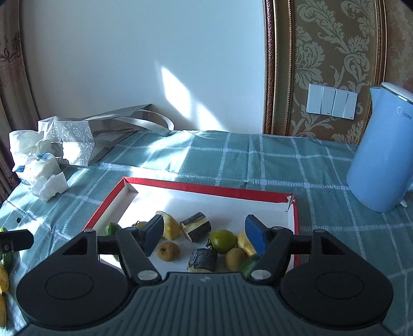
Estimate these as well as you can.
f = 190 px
Find which of the spot at (x=251, y=213) and the eggplant chunk located at (x=195, y=226) lies farther from the camera. Format: JSON
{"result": "spot at (x=251, y=213)"}
Along the viewing direction, how far away is the spot at (x=74, y=124) in mm? Roughly is fine. Format: JSON
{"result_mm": 417}
nearer the camera? the spot at (x=251, y=210) or the spot at (x=187, y=78)
Format: JSON
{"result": "spot at (x=251, y=210)"}
What's the z-distance of the spot at (x=165, y=161) from the camera in mm? Roughly is fine. Format: JSON
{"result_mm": 441}
For this image, determine the depth of the spot at (x=53, y=132). I need it in mm. Roughly is fine. Format: JSON
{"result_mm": 447}
Estimate how far from the lens the spot at (x=176, y=172) is. I need it in mm. Roughly is fine. Format: JSON
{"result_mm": 409}
